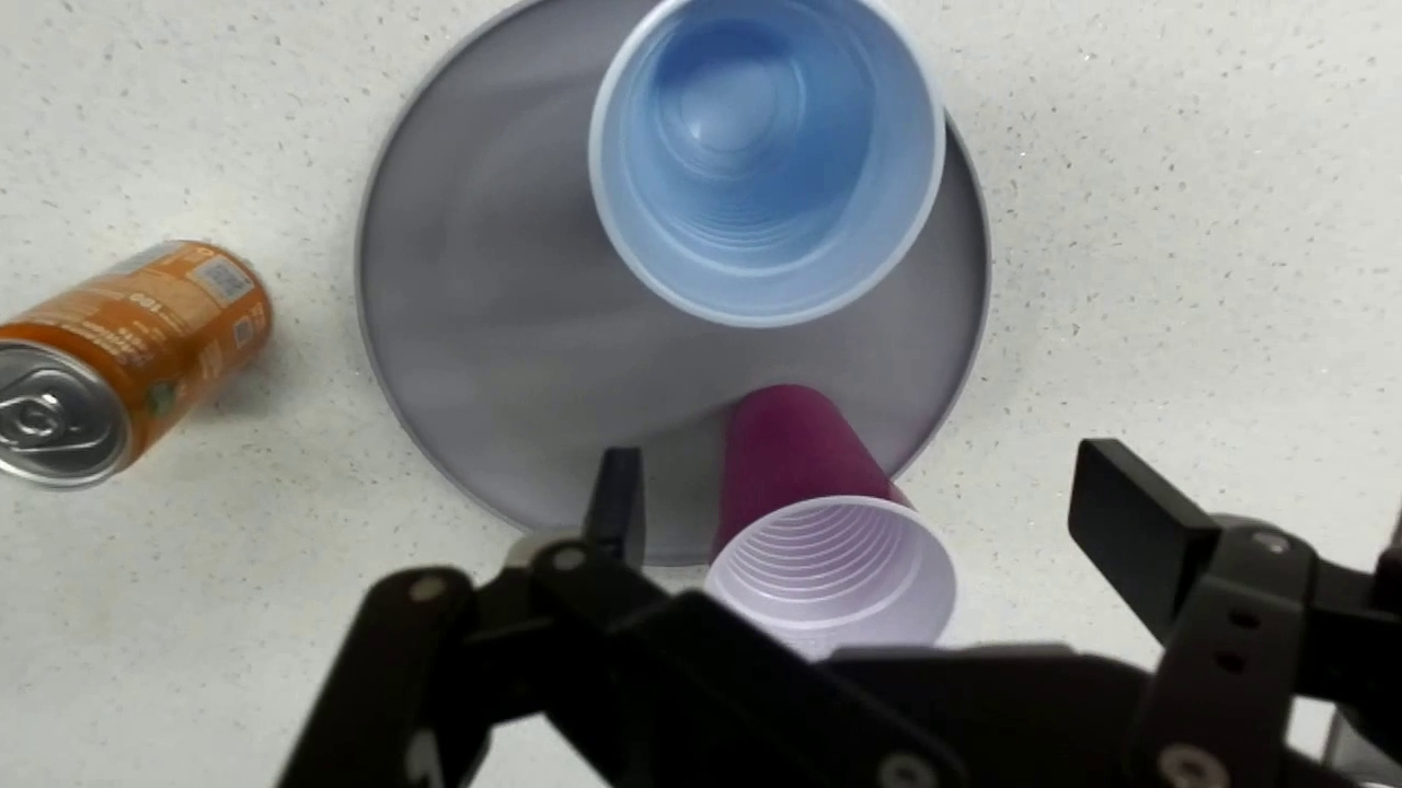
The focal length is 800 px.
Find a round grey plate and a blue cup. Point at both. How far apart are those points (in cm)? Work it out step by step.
Round grey plate: at (542, 364), depth ≈ 35.4 cm
Blue cup: at (767, 129), depth ≈ 31.3 cm
Difference across the image ≈ 13.2 cm
Depth difference = 35.4 − 31.3 = 4.1 cm
Total distance = √(difference across the image² + depth difference²) = √(13.2² + 4.1²) = 13.8 cm
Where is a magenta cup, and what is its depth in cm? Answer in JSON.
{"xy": [829, 565], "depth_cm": 30.3}
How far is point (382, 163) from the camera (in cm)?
30.9
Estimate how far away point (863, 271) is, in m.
0.229
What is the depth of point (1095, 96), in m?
0.320
